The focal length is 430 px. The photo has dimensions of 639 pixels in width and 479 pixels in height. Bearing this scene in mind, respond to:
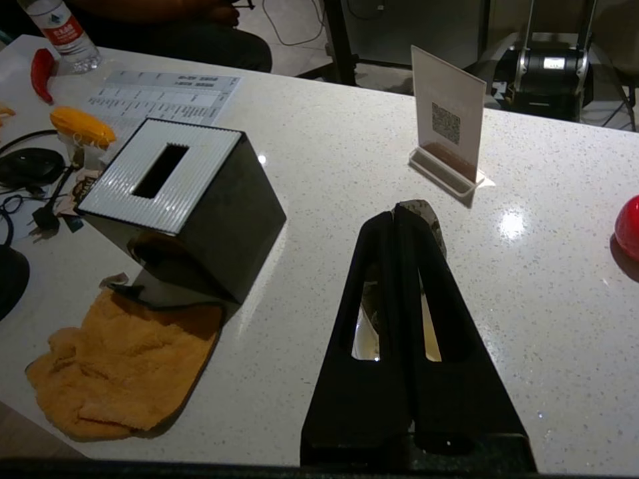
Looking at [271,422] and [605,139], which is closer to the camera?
[271,422]

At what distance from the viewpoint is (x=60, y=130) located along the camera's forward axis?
0.762m

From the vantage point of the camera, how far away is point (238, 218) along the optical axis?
0.473 metres

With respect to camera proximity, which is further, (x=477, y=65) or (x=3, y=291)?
(x=477, y=65)

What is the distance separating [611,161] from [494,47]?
1.304m

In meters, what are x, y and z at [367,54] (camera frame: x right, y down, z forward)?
(0.235, -0.887, 2.040)

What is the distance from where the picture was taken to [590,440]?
1.154 feet

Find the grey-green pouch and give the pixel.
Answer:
[430,222]

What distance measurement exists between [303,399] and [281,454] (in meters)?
0.054

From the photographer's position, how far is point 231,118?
72.6 cm

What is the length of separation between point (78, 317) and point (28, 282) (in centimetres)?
11.7

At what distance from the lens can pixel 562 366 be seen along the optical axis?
389 millimetres

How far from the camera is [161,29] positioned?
3.760ft

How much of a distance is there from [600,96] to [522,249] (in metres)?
1.168

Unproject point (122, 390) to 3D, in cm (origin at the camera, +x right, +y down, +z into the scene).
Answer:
(-20.9, 16.1, 47.4)

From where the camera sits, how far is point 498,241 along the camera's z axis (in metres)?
0.476

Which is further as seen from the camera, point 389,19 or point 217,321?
point 389,19

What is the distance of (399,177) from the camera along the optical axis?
56.3cm
